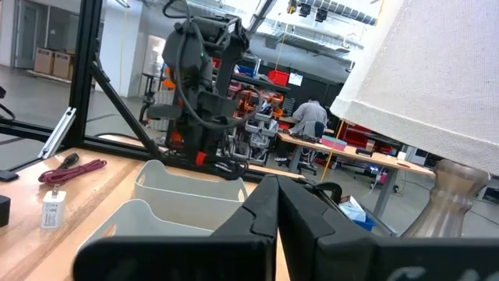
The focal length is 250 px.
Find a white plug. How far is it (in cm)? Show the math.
Pixel: (54, 204)
Edges: (51, 228), (55, 187)
Apparent size = sqrt((55 - 51)^2 + (228 - 187)^2) = 41 px
Physical size ≈ 5.9 cm
Distance = focal length * physical size / apparent size = 250 * 5.9 / 41 = 36.0 cm
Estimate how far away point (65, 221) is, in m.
0.39
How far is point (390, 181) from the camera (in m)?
2.74
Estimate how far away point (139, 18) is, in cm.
448.5
